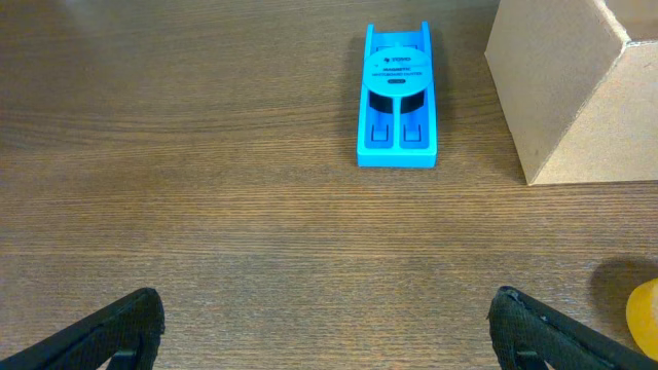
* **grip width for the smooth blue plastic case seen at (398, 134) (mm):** 52
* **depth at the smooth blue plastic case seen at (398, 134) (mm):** 224
